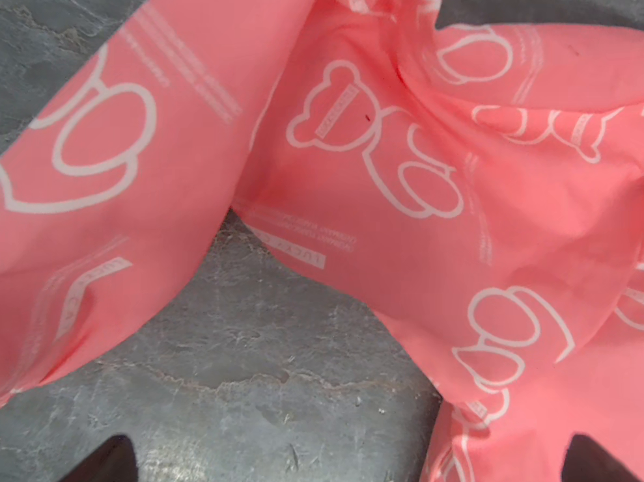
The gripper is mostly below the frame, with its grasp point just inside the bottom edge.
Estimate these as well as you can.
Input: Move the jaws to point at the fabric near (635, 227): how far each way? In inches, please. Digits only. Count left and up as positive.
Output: (-4.7, 0.1)
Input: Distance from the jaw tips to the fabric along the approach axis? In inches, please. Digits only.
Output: 3.8
